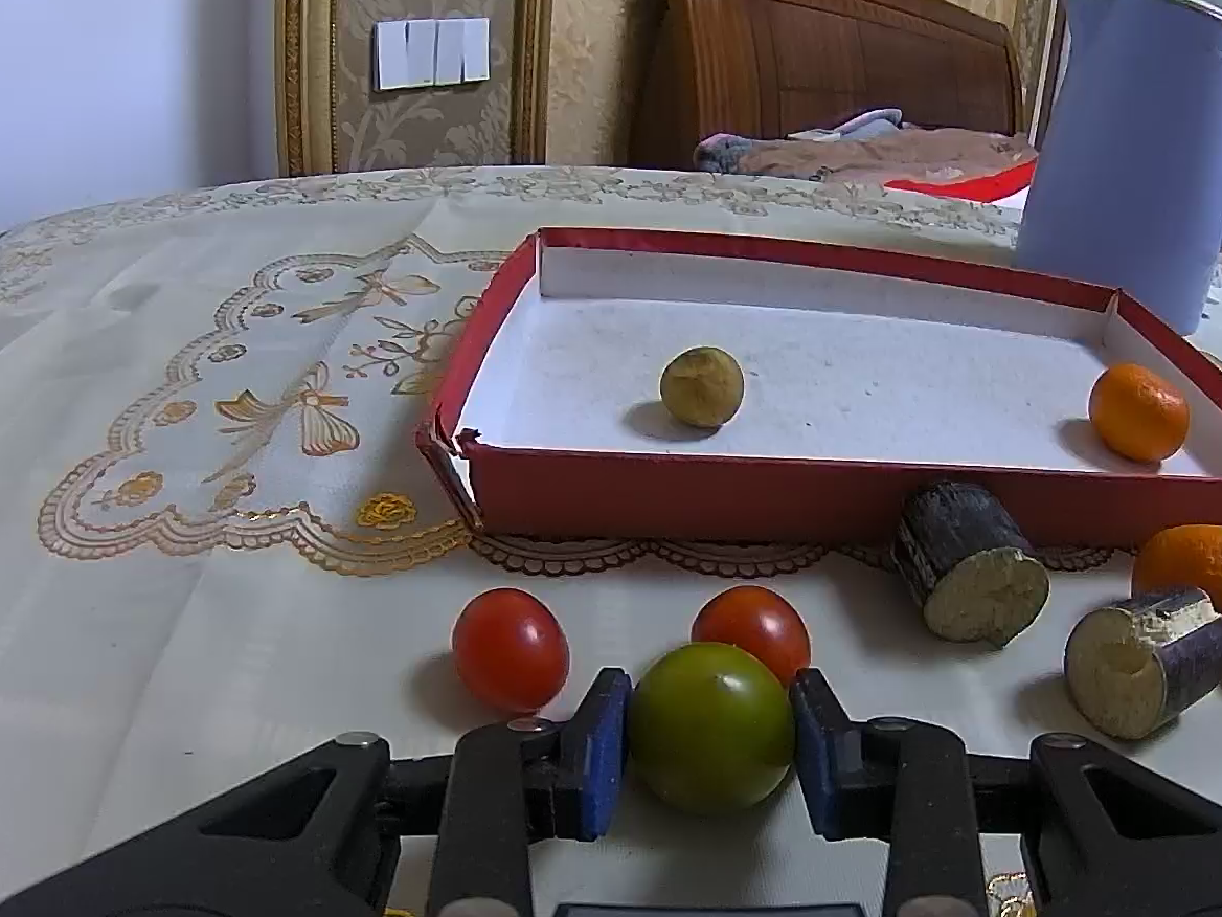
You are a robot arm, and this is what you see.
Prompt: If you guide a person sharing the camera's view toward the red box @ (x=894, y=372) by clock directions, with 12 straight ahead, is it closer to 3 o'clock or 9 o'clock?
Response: 3 o'clock.

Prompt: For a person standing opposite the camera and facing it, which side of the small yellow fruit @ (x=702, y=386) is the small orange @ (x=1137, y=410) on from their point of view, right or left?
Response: Left.

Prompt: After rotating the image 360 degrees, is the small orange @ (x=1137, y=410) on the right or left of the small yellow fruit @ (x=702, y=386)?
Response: Right.

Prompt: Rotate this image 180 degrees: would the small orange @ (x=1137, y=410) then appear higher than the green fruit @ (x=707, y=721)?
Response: No.

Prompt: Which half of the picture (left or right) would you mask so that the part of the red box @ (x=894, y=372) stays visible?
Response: Left.

